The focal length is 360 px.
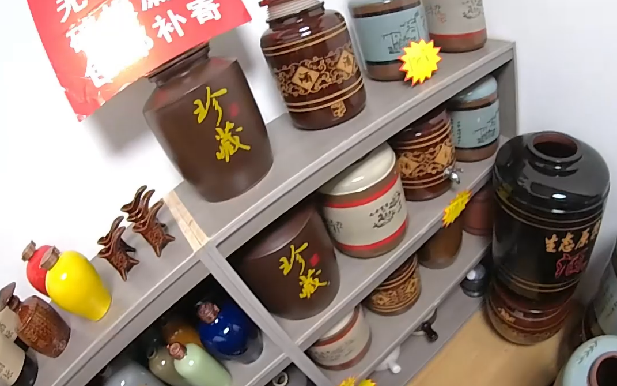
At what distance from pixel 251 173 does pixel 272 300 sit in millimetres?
298

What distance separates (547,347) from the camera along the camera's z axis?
1.26 meters

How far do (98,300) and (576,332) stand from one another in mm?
1647

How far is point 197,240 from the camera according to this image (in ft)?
2.07

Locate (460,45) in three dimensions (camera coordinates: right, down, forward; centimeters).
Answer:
(44.6, -47.3, 96.1)

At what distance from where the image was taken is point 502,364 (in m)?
1.30

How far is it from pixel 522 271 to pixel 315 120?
89.4cm

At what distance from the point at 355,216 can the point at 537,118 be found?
81.1cm

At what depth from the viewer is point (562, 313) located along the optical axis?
1.08 metres

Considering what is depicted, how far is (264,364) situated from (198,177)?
0.50 meters

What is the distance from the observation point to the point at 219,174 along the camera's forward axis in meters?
0.70

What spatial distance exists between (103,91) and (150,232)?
293mm

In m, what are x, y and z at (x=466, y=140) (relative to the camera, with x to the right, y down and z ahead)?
(0.514, -0.188, 1.085)

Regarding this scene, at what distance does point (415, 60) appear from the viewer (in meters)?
0.80

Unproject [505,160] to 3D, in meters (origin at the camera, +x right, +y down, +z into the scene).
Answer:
(0.608, -0.120, 0.991)

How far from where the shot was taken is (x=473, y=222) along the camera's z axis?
4.286 ft

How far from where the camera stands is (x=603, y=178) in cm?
77.9

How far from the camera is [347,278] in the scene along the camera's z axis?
37.84 inches
